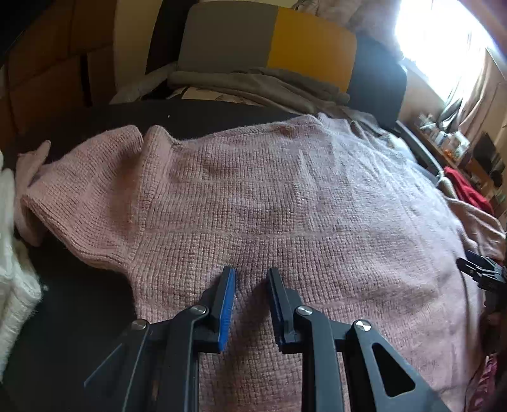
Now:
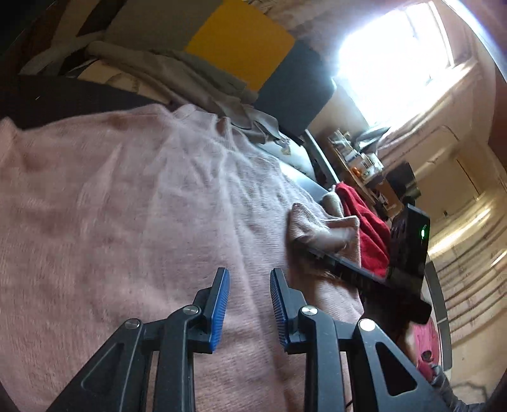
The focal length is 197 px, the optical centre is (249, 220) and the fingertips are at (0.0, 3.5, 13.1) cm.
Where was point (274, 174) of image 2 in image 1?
[406, 167]
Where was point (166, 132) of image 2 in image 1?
[328, 139]
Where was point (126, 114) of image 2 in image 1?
[288, 124]
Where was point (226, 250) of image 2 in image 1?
[409, 230]
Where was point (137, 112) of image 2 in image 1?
[297, 123]
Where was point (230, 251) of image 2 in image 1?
[411, 230]
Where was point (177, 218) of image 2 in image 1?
[374, 207]
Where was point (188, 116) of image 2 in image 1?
[329, 124]
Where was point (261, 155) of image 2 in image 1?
[392, 151]
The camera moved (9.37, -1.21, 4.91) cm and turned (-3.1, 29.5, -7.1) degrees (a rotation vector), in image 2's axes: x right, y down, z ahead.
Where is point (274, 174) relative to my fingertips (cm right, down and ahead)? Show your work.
In image 1: (406, 167)
Lens distortion: too large to triangulate
Depth ≈ 33.1 cm
Right of the camera ≈ 4.4 cm
Down from the camera ≈ -7.8 cm
Offset = (right, down, depth) - fingertips = (4.4, -7.8, 33.1) - (0.0, 3.5, 13.1) = (4.4, -11.3, 20.0) cm
Would the fingertips close on that exact spot? no
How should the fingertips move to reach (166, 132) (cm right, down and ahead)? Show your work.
In image 1: (328, 139)
Lens distortion: too large to triangulate
Depth ≈ 21.2 cm
Right of the camera ≈ -10.3 cm
Down from the camera ≈ -10.9 cm
Offset = (right, down, depth) - fingertips = (-10.3, -10.9, 21.2) - (0.0, 3.5, 13.1) = (-10.3, -14.4, 8.1) cm
Would the fingertips close on that exact spot? no
